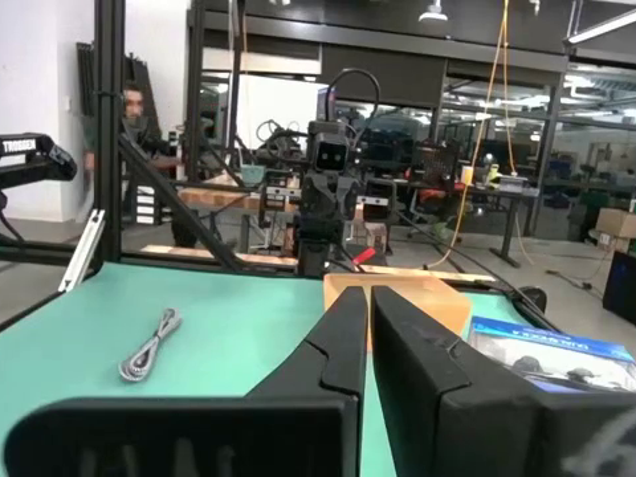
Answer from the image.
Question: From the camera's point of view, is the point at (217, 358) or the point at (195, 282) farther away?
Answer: the point at (195, 282)

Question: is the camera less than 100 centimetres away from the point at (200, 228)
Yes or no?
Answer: yes

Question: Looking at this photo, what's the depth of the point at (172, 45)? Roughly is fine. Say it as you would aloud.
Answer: three hundred eighty-two centimetres

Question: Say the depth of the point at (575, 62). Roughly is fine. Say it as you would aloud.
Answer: four hundred forty-four centimetres

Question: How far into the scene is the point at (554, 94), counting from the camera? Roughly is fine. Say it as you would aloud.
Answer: four hundred forty-one centimetres

